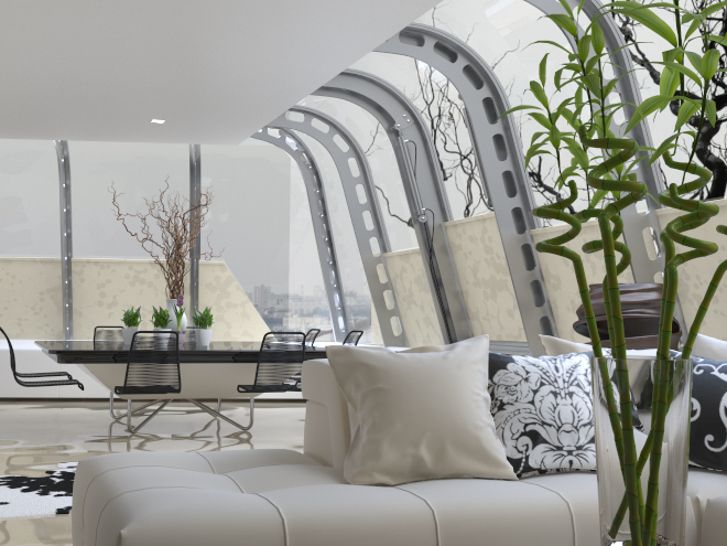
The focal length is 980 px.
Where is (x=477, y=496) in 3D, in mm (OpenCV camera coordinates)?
(348, 683, 3002)

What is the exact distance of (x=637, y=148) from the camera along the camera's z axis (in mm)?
1924

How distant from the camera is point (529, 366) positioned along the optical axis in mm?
3563

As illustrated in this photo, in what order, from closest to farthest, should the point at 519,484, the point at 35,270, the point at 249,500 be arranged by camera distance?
1. the point at 249,500
2. the point at 519,484
3. the point at 35,270

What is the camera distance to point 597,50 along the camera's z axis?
2.03 m

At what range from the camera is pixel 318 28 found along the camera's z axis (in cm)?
633

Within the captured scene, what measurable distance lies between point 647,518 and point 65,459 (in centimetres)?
574

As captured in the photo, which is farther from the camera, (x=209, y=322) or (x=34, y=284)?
(x=34, y=284)

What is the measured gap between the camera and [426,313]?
9.95m

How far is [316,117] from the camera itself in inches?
409

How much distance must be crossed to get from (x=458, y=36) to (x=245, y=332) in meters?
5.92

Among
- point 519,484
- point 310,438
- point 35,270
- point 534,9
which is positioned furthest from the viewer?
point 35,270

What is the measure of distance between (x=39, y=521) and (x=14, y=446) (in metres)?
2.98

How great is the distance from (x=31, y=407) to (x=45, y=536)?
22.1ft

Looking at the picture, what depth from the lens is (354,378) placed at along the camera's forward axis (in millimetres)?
3462

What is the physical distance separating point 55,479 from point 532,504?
153 inches

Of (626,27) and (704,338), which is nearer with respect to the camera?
(704,338)

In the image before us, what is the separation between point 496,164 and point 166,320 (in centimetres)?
331

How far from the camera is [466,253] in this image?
879cm

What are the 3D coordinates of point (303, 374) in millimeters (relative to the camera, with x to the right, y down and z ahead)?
(-251, 423, 4079)

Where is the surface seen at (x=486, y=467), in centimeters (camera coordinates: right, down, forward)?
(41, 65, 328)

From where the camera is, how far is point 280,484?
3206mm

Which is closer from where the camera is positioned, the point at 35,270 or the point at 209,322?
the point at 209,322
